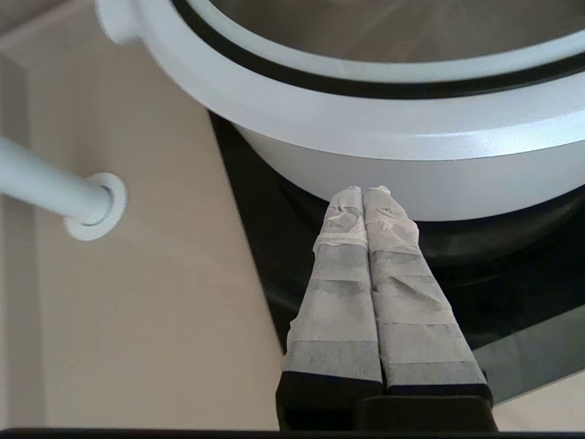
Question: Now determine: the surface at (29, 28) or the surface at (209, 281), which is farther from the camera?
Answer: the surface at (29, 28)

Question: Tell me the distance from the viewpoint to the surface at (228, 289). Round it.
Answer: 27 cm

Question: i need the depth for the surface at (237, 229)
Round it.
Answer: 29 cm

Question: What's the depth of the surface at (178, 303) in this frame? Round it.
Answer: 28 cm

Question: How long would a straight line from the surface at (178, 303) to the surface at (541, 71) be? Round it.
Answer: 25 cm

Question: What's the camera depth reading for the surface at (541, 71)? Round it.
Answer: 13 cm

